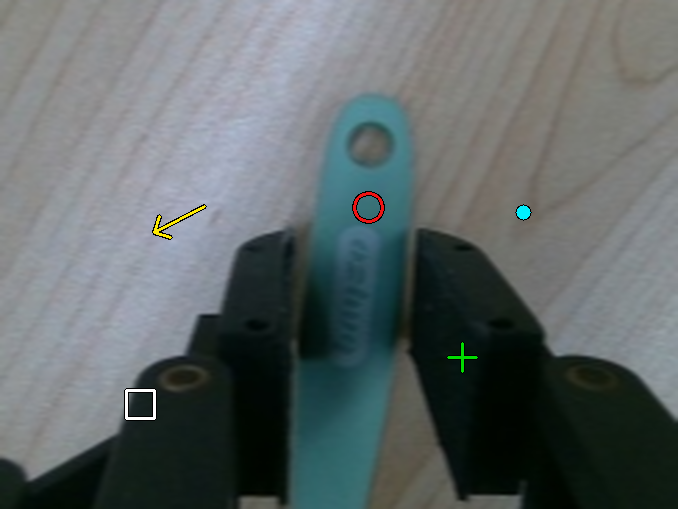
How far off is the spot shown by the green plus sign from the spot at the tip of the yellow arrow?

6.3 centimeters

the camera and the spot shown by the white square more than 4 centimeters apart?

yes

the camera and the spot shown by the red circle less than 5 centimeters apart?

no

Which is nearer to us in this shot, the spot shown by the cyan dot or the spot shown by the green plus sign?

the spot shown by the green plus sign

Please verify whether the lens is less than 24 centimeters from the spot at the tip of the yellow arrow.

yes

